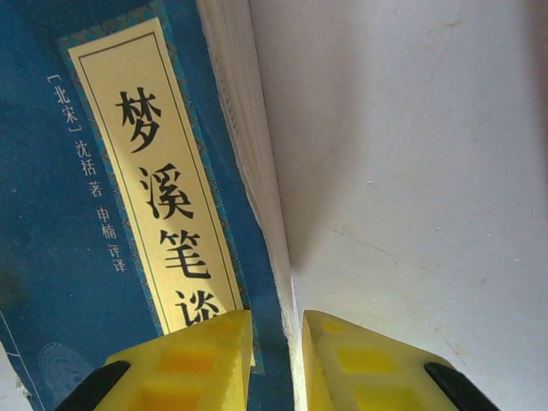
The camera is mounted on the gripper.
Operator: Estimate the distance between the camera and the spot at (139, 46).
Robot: about 2.9 in
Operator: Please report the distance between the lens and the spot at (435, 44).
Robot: about 2.7 in
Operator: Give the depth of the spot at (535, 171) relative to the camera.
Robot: about 2.8 in
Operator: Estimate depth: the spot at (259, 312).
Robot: about 3.5 in
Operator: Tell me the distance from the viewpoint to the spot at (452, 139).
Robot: about 2.9 in
